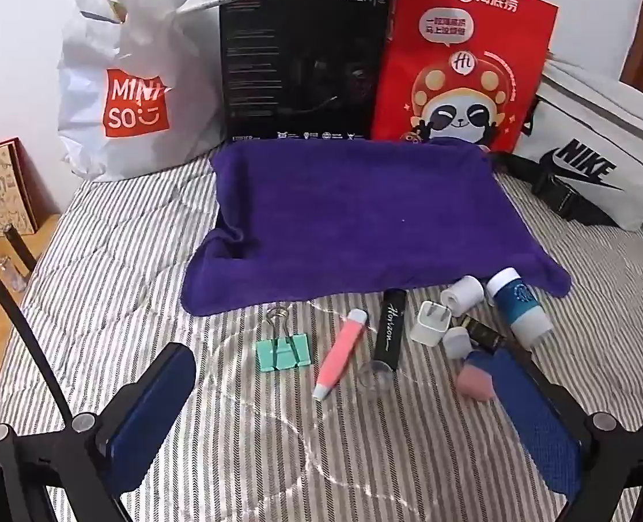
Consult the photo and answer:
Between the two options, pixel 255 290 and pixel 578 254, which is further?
pixel 578 254

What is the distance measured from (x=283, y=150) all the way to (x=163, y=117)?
158 millimetres

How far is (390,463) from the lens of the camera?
0.225 m

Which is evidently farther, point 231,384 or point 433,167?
point 433,167

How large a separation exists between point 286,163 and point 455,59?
26.3cm

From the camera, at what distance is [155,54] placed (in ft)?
0.971

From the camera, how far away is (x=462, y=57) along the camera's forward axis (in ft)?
1.233

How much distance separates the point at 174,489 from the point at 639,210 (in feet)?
2.200

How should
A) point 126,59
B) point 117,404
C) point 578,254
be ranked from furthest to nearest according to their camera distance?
point 578,254
point 126,59
point 117,404

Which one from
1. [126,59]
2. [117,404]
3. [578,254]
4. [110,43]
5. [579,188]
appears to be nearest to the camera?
[117,404]

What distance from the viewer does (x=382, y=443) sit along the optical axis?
23.6cm

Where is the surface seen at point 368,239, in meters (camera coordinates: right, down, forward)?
(0.049, -0.022, 0.367)

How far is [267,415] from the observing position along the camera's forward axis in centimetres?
25.0

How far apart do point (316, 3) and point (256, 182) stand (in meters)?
0.235

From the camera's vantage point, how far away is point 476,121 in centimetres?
44.2

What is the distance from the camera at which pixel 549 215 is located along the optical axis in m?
0.422

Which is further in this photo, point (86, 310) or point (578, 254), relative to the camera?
point (578, 254)

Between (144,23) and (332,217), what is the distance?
0.974 ft

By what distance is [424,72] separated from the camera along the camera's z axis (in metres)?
0.393

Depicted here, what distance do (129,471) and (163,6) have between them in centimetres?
40.8

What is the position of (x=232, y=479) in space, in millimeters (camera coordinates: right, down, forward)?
(-66, 157, 214)

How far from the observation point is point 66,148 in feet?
1.286

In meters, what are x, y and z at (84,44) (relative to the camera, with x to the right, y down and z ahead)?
(-0.255, -0.221, 0.256)
